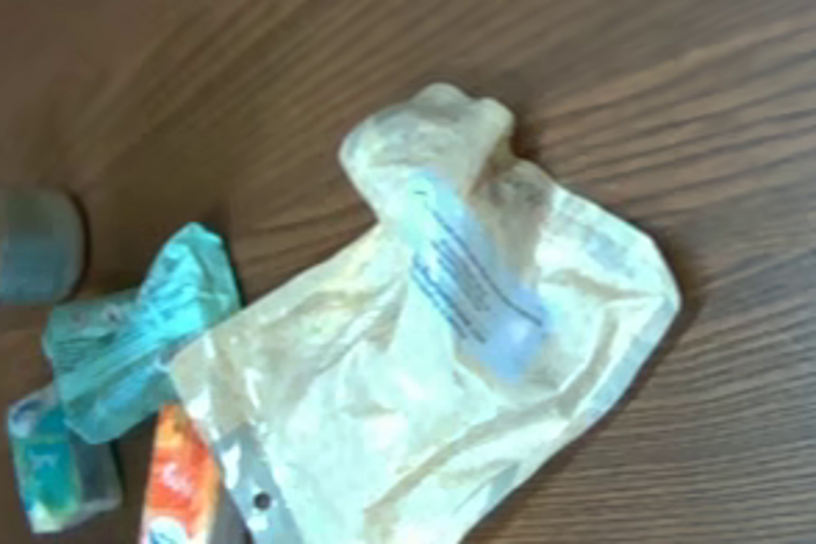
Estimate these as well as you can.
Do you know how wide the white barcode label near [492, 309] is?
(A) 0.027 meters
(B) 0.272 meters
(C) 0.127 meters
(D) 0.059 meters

(A)

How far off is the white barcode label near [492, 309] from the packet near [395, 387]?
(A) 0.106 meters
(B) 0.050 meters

(B)

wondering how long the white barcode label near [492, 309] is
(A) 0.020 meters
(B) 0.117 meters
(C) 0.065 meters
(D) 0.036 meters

(C)

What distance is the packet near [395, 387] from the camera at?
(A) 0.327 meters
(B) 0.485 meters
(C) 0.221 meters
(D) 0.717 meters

(A)

